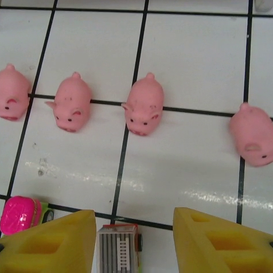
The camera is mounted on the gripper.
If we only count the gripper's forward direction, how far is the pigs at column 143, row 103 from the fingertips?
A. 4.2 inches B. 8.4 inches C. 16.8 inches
A
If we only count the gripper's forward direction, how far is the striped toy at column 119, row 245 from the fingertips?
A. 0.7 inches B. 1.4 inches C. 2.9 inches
B
